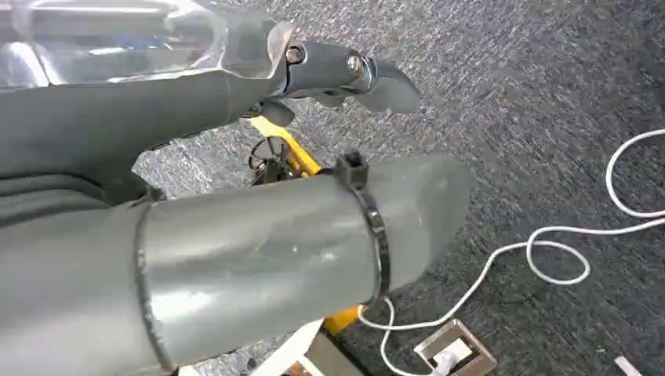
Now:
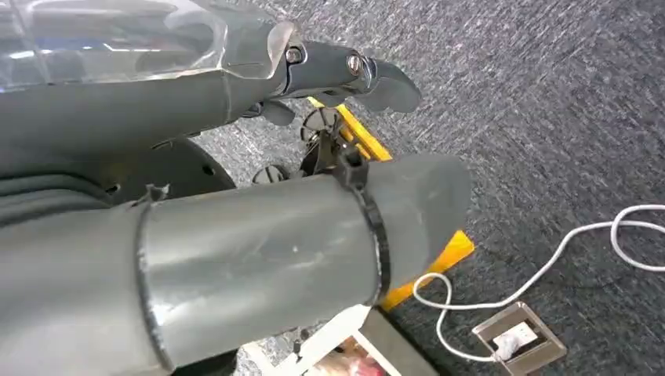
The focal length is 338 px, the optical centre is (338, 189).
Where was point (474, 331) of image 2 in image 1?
[415, 350]
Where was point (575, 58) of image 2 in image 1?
[491, 100]
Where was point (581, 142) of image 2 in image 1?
[499, 173]
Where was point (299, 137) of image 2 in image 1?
[247, 165]
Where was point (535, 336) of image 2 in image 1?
[470, 351]
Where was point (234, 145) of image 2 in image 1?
[181, 172]
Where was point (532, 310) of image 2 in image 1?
[466, 326]
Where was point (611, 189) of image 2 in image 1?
[525, 213]
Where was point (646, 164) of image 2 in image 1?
[552, 191]
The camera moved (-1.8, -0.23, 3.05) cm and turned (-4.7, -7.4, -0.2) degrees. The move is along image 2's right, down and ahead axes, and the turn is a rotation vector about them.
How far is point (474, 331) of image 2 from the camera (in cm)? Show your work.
Same point in image 1: (415, 350)
Lens distortion: small
Corrected for the turn = (415, 350) rotated by (4.7, 7.4, 0.2) degrees = (458, 323)
Parallax in x = 458 - 474 = -16 px
Pixels from centre = 458 - 338 = 120 px
Depth = (focal length × move right - pixels from centre × move ahead) / parallax = (338 × (-1.8) - 120 × 3.05) / (-16) = (-608.4 - 366) / (-16) = -974.4 / (-16) = 60.9 cm
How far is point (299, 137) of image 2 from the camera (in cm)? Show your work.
Same point in image 1: (247, 165)
Lens distortion: small
Corrected for the turn = (247, 165) rotated by (4.7, 7.4, 0.2) degrees = (292, 138)
Parallax in x = 292 - 299 = -7 px, too small to triangulate
Estimated depth ≈ 70.3 cm
